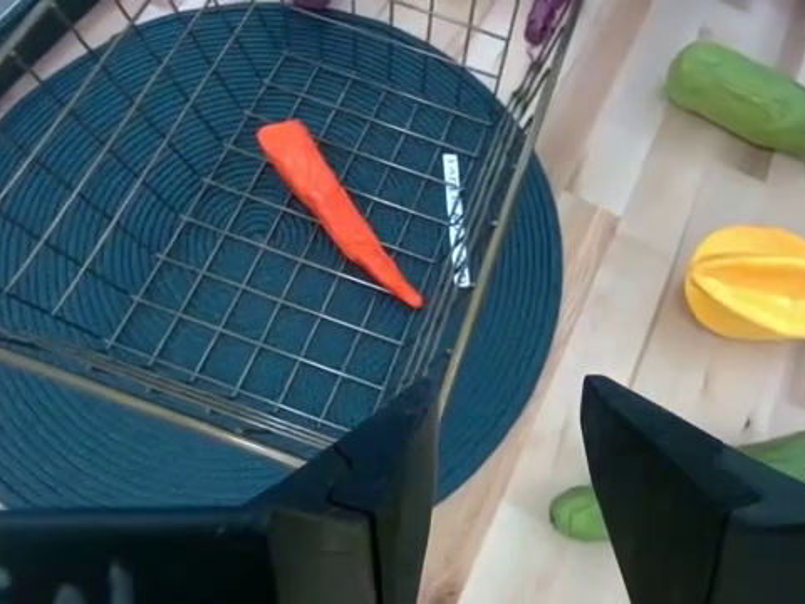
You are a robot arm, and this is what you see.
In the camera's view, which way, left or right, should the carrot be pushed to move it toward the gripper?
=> Right.
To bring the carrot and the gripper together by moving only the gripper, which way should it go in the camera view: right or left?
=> Left.
